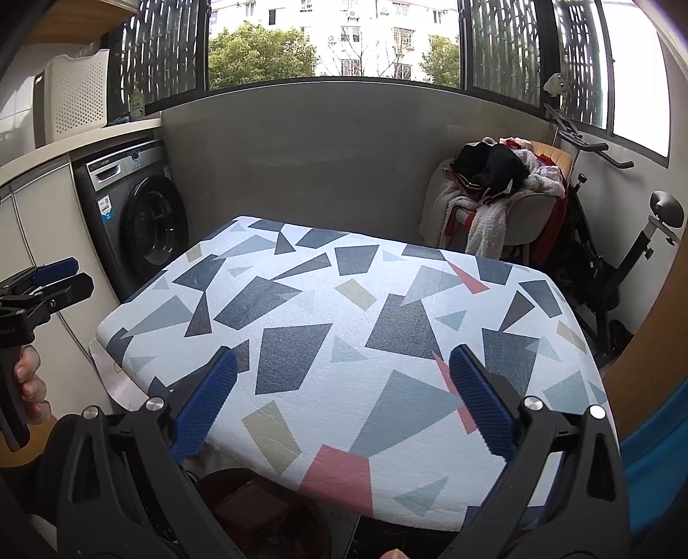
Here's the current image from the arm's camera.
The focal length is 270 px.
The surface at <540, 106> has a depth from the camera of 118.1 cm.
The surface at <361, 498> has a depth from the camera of 20.2 cm.
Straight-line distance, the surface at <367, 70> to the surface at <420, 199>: 77.3 cm.
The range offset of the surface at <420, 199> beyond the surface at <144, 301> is 89.1 cm.
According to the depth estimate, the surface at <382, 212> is 137.7 cm from the camera.
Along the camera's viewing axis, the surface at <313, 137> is 111.1 cm out.
